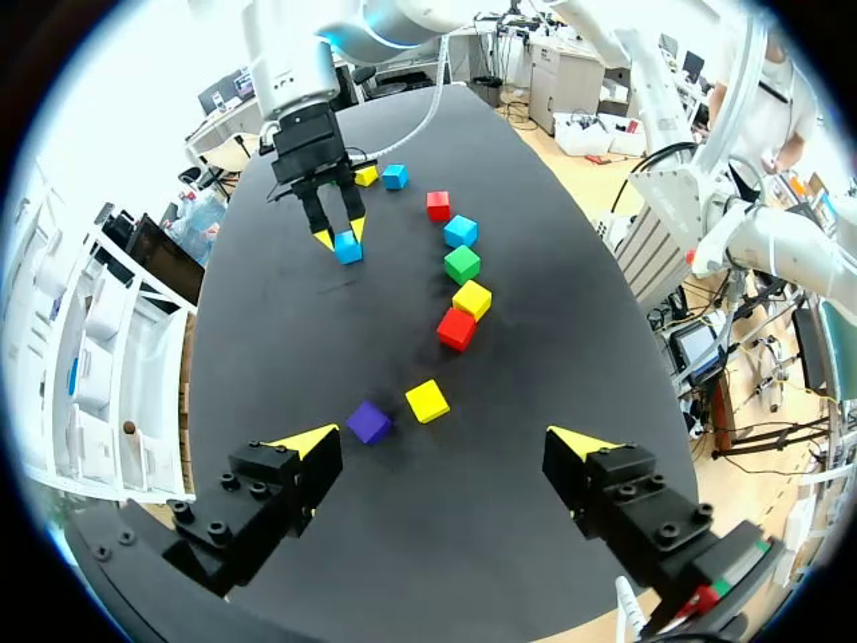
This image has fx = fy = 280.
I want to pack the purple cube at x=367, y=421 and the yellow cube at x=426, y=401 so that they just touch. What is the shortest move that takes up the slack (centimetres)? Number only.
2.4
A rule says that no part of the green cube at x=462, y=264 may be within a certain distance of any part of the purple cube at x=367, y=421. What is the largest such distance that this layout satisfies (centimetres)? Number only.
16.3
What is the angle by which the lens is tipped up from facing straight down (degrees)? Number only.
26
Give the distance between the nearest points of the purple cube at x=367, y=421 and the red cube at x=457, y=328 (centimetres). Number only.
9.3
